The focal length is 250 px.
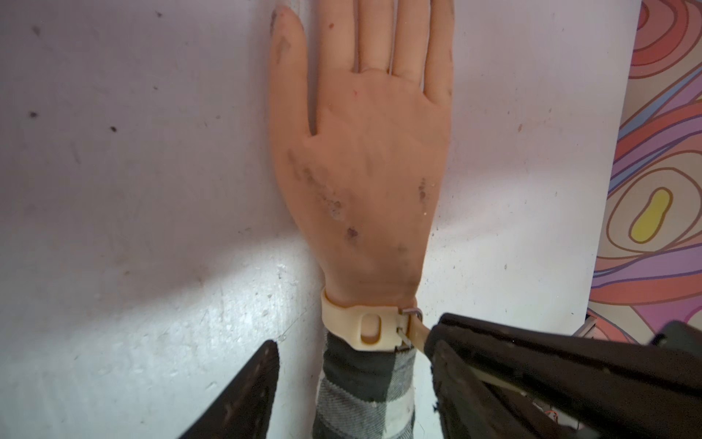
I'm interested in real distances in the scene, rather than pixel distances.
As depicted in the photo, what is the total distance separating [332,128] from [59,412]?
0.500 ft

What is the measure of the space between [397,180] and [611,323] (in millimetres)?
646

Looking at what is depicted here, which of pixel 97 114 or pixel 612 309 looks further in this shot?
pixel 612 309

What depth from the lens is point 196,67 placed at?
9.8 cm

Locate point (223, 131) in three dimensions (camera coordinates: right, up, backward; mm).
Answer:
(-55, 34, -107)

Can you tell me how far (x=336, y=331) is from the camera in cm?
12.8

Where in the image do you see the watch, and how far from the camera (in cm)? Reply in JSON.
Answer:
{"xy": [365, 329], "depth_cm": 12.4}

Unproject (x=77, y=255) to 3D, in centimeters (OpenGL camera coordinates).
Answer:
(-10.1, -1.4, -9.0)

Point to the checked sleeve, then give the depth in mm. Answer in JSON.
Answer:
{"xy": [361, 383], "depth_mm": 125}

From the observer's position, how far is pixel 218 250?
0.377ft

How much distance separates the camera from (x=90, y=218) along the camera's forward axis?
9.0cm

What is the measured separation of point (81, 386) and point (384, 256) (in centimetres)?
13.5

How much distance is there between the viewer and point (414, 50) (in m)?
0.122

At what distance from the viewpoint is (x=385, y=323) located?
123 millimetres

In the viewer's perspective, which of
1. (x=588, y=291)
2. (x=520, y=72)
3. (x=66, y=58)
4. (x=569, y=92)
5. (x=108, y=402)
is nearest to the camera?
(x=66, y=58)

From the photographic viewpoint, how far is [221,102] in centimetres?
10.4

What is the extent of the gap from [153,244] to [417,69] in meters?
0.142

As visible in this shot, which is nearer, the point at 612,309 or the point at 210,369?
the point at 210,369

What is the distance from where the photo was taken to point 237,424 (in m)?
0.067
